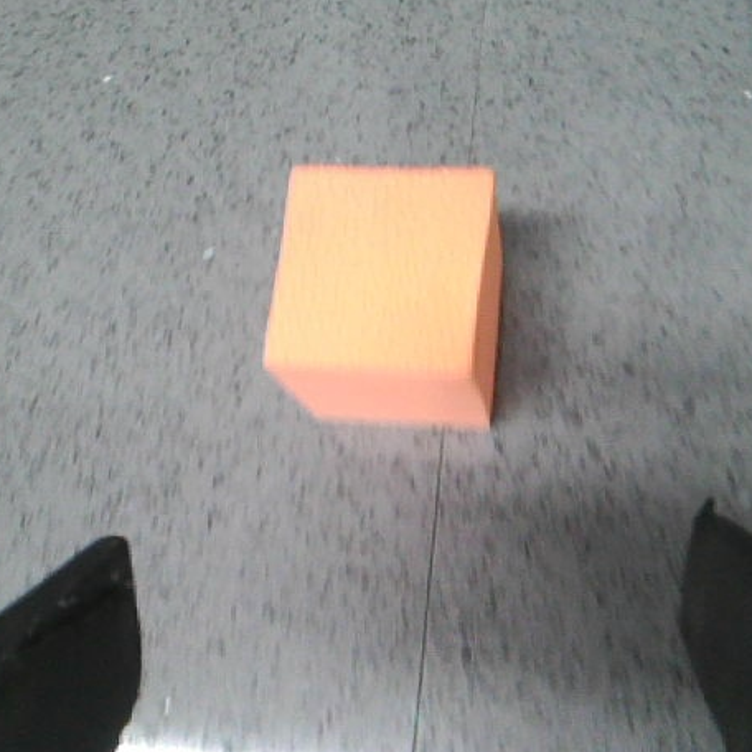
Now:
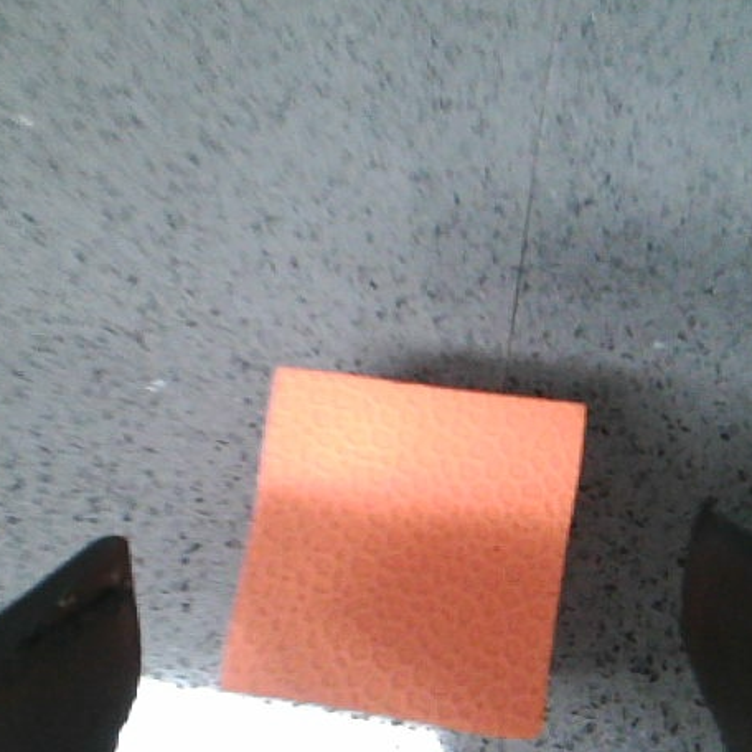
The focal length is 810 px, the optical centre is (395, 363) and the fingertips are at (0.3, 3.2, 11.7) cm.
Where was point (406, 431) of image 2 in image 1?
[378, 197]
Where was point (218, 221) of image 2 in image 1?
[251, 135]
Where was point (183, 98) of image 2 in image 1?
[221, 53]
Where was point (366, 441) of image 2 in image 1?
[352, 205]
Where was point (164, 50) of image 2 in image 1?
[205, 22]
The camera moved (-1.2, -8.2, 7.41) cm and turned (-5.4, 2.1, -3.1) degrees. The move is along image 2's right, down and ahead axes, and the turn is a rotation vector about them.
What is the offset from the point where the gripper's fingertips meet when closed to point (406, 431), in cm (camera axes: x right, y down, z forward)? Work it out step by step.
Match in image 1: (378, 197)
Lens distortion: small
Without the rotation = (378, 197) rotated by (5.4, -2.1, 3.1) degrees = (359, 114)
Parallax in y = 114 - 431 = -317 px
Pixels from centre = 114 - 363 = -249 px
Depth = (focal length × move down - pixels from centre × move ahead) / parallax = (810 × (-8.2) - (-249) × 7.41) / (-317) = (-6642 - (-1845.09)) / (-317) = -4796.91 / (-317) = 15.1 cm
Right of the camera = (x - centre x) × depth / focal length = (406 - 395) × 15.1 / 810 = 0.2 cm
Down from the camera = (y - centre y) × depth / focal length = (431 - 363) × 15.1 / 810 = 1.3 cm
Offset = (right, down, depth) - fingertips = (0.2, 1.3, 15.1) - (0.3, 3.2, 11.7) = (-0.1, -1.9, 3.4) cm
Between the fingers? no
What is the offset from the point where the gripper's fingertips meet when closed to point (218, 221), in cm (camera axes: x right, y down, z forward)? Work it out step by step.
Match in image 1: (251, 135)
Lens distortion: small
Without the rotation = (251, 135) rotated by (5.4, -2.1, 3.1) degrees = (230, 39)
Parallax in y = 39 - 221 = -182 px
Pixels from centre = 39 - 363 = -324 px
Depth = (focal length × move down - pixels from centre × move ahead) / parallax = (810 × (-8.2) - (-324) × 7.41) / (-182) = (-6642 - (-2400.84)) / (-182) = -4241.16 / (-182) = 23.3 cm
Right of the camera = (x - centre x) × depth / focal length = (218 - 395) × 23.3 / 810 = -5.1 cm
Down from the camera = (y - centre y) × depth / focal length = (221 - 363) × 23.3 / 810 = -4.1 cm
Offset = (right, down, depth) - fingertips = (-5.1, -4.1, 23.3) - (0.3, 3.2, 11.7) = (-5.4, -7.3, 11.6) cm
Between the fingers? no
